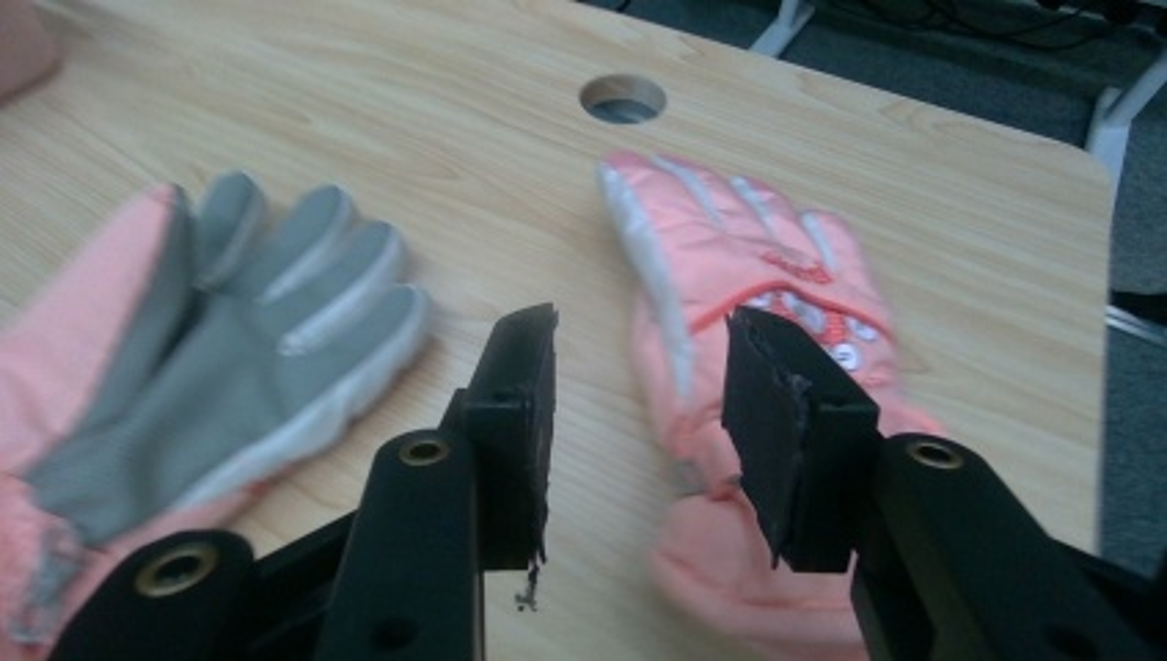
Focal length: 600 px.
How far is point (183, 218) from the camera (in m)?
0.198
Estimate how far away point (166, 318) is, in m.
0.193
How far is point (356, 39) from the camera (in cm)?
37.6
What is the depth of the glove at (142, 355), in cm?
18.9
